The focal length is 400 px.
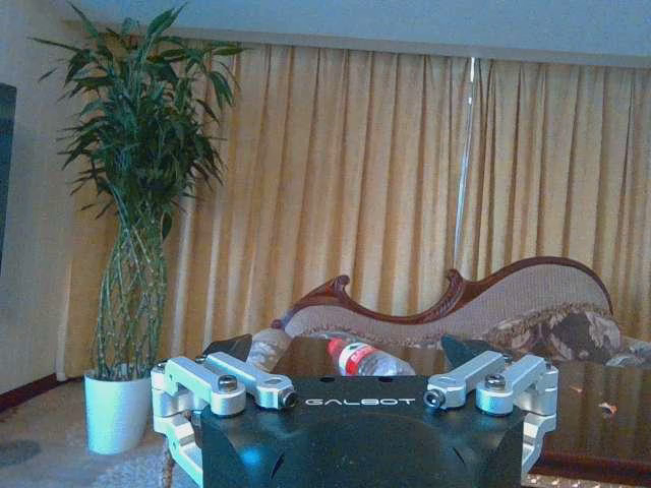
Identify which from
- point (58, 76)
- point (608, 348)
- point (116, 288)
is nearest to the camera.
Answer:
point (608, 348)

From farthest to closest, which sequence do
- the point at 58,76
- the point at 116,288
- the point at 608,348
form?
the point at 58,76 > the point at 116,288 > the point at 608,348

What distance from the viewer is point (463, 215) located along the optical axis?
252.7cm

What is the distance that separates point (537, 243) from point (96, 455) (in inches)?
105.84

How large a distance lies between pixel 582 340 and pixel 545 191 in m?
1.186

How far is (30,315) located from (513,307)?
2.646 meters

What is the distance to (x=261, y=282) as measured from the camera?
2.574 m

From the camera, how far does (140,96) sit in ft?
6.183

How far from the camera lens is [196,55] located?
1948 mm

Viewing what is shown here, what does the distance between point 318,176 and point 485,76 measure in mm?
1254

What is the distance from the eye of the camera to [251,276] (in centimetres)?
257.7

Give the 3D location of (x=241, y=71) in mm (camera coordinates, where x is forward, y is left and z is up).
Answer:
(2602, 559, 1159)

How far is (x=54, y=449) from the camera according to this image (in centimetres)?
181.2

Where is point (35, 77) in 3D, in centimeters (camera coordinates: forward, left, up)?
(217.4, 159.9, 93.9)

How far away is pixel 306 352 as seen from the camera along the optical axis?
77.8 centimetres

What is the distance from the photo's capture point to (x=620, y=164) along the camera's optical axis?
2538 millimetres

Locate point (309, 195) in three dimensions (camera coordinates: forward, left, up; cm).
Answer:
(257.2, 11.2, 34.3)

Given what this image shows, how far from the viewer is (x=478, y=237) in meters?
2.530

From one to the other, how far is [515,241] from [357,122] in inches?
49.88

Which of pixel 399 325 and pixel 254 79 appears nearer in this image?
pixel 399 325

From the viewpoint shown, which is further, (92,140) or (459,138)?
(459,138)

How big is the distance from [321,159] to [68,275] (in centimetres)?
179.6

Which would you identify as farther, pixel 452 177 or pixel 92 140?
pixel 452 177
